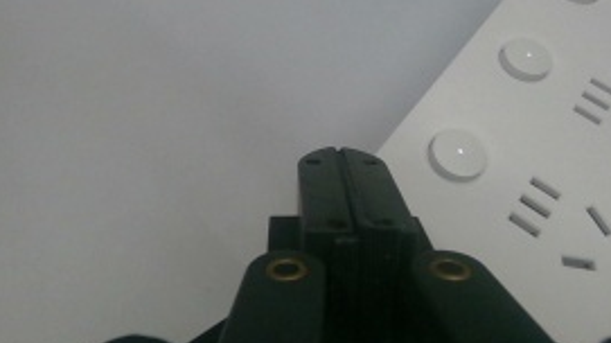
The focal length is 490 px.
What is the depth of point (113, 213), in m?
0.15
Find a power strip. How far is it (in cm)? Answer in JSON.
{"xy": [537, 152], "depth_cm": 13.3}
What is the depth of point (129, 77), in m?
0.18
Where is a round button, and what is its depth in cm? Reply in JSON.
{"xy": [458, 152], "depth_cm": 13.0}
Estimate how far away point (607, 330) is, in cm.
11.0
